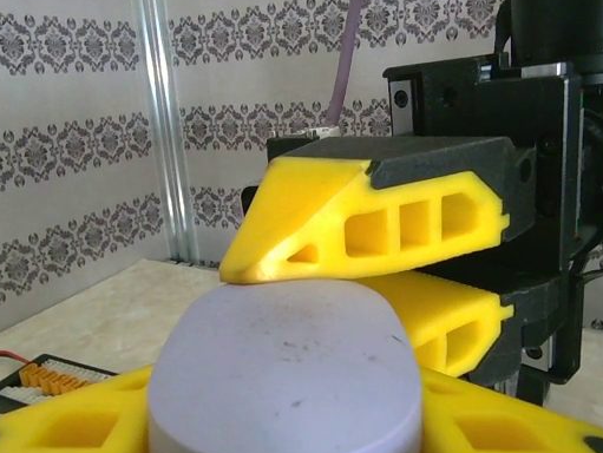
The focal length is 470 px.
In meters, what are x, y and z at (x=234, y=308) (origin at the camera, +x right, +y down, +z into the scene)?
(-0.012, 0.014, 0.082)

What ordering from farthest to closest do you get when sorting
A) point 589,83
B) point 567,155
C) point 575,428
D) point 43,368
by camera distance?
point 43,368
point 589,83
point 567,155
point 575,428

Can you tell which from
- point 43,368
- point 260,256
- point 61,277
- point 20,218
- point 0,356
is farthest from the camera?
point 61,277

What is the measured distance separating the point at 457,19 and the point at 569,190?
0.484 meters

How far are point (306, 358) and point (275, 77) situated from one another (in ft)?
2.076

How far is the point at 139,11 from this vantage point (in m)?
0.691

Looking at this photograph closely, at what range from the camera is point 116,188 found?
2.291ft

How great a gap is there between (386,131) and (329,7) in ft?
0.573

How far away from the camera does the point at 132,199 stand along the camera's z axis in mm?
730

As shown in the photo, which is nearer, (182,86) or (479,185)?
(479,185)

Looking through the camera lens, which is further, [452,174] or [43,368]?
[43,368]

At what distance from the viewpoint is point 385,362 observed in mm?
70

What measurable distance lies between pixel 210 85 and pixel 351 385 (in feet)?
2.311

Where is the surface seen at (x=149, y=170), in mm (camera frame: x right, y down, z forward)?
(-251, -92, 755)

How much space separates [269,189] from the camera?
10.9cm

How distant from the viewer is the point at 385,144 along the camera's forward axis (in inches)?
4.47

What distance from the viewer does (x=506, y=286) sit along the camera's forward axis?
0.121 meters

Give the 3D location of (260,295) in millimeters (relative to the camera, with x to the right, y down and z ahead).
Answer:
(-8, 13, 86)

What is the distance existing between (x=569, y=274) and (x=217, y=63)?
64.5 cm

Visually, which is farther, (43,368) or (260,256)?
(43,368)

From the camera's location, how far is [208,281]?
26.18 inches

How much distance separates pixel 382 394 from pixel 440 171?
0.054 meters

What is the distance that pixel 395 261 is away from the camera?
0.336 feet
